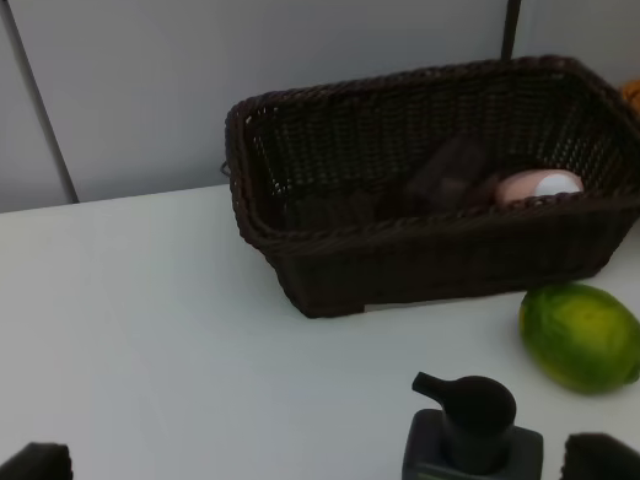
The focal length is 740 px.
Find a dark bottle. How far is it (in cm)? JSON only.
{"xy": [473, 467], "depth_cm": 34.5}
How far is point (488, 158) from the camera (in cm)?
57.9
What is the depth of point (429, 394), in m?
0.343
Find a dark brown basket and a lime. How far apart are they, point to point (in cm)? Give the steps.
Dark brown basket: at (315, 154), depth ~ 62.5 cm
Lime: at (585, 338), depth ~ 46.2 cm
Gap across the image ~ 21.5 cm
Depth gap = 62.5 - 46.2 = 16.3 cm
Distance = sqrt(gap across the image**2 + depth gap**2) = sqrt(21.5**2 + 16.3**2) = 27.0 cm
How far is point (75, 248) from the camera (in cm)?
62.0
